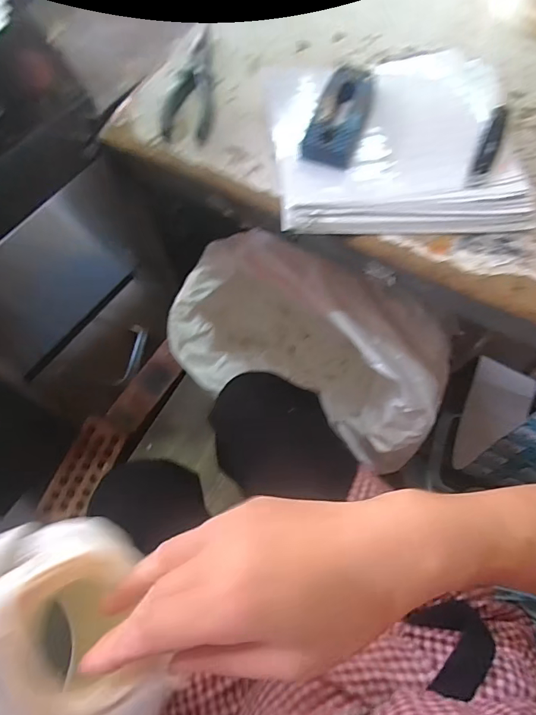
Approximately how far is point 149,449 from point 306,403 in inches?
20.32

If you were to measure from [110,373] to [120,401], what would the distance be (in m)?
0.195

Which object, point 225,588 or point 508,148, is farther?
point 508,148

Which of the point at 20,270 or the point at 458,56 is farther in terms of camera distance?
the point at 20,270

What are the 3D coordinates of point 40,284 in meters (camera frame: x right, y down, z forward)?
(-0.524, -0.169, 1.009)

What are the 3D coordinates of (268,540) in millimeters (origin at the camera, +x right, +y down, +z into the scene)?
(0, 84, 200)

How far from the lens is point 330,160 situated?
1.450 feet

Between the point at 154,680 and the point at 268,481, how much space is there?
0.963 ft

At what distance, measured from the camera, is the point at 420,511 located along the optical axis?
0.221 m

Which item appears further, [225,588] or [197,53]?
[197,53]

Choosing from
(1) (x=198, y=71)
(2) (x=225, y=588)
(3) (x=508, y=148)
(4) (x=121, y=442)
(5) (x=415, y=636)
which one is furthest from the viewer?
(4) (x=121, y=442)

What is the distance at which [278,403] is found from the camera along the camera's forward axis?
53.3cm

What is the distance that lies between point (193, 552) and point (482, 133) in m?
0.482

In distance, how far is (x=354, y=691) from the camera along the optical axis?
356mm

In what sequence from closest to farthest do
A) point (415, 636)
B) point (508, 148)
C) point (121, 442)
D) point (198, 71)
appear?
point (415, 636) → point (508, 148) → point (198, 71) → point (121, 442)

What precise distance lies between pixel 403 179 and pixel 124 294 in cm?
82.8

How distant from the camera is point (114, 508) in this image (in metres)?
0.476

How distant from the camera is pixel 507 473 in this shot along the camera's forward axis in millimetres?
667

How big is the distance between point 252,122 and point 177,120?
84 mm

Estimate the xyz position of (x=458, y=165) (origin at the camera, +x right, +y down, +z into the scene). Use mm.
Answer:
(193, -195, 443)

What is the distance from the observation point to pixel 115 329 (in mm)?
1108

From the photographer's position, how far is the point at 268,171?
464 millimetres

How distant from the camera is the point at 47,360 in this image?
1.011m
